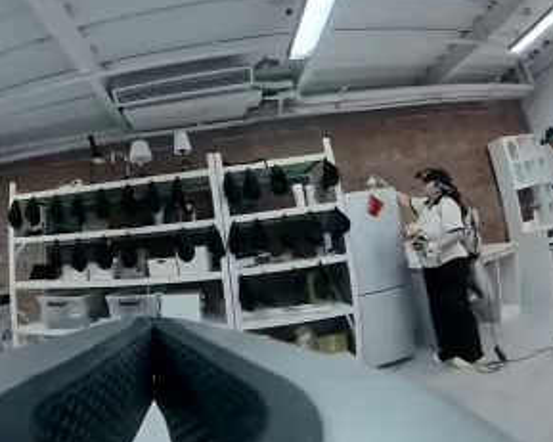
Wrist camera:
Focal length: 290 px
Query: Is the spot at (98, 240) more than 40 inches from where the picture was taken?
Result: yes
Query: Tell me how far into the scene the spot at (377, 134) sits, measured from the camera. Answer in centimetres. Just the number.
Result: 351.8
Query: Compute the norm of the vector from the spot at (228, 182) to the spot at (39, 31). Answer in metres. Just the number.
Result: 1.985
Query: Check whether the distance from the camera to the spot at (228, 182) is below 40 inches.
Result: no
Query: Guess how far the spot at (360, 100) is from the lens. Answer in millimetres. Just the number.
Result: 3166
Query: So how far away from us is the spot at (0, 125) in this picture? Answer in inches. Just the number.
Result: 91.5
